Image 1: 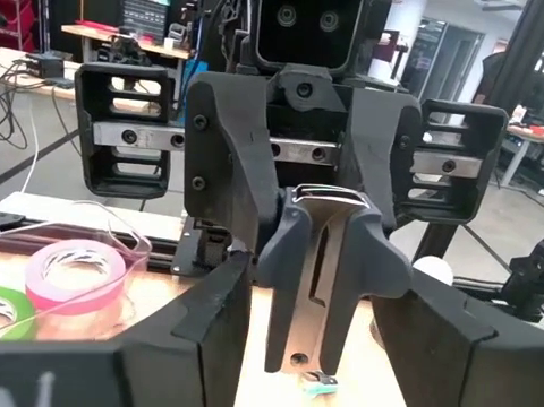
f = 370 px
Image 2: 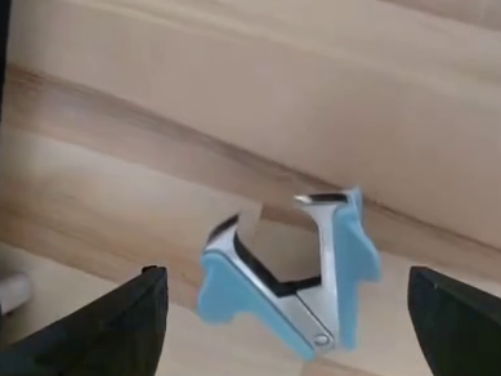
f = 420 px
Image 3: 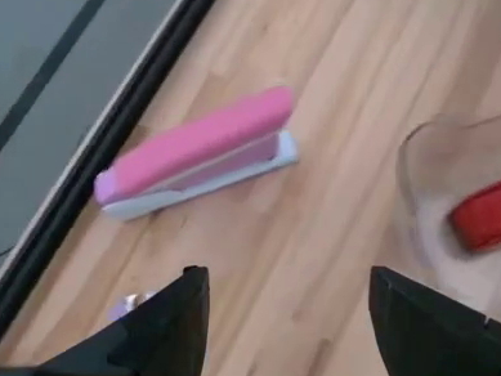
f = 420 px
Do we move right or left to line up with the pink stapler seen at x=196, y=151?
Left.

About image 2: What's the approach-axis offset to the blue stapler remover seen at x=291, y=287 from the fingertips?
1.2 centimeters.

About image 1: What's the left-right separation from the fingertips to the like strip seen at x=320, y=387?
4.0 centimeters to the right.

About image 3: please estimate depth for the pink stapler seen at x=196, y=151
30.3 centimeters.

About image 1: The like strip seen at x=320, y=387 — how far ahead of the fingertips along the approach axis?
26.1 centimeters.

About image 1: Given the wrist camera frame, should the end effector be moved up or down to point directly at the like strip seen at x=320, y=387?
Down.

